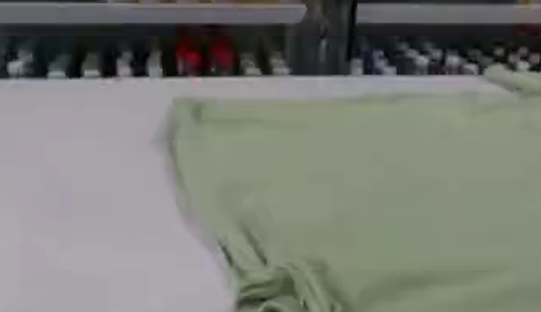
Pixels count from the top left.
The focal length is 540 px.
Q: If you measured from the camera, how much farther would the point at (377, 197) be than the point at (497, 280)?
A: 7.4 cm
Q: what is distance of the point at (104, 85) to the camera
A: 50.5 cm
Q: What's the distance from my viewpoint to the point at (220, 174)?
A: 35.7 cm
Q: From the point at (15, 239), how far is the point at (104, 85)?
A: 24.4 cm
Q: What depth would a depth sensor at the camera report for the point at (384, 212)?
A: 32.6 cm
Q: How far does the camera sit from the point at (478, 285)?
A: 26.3 cm
Q: I'm checking: the point at (15, 239) further than 60 cm from the camera?
A: nope
Q: Distance of the point at (497, 280) relative to the point at (377, 197)?
A: 9.6 cm
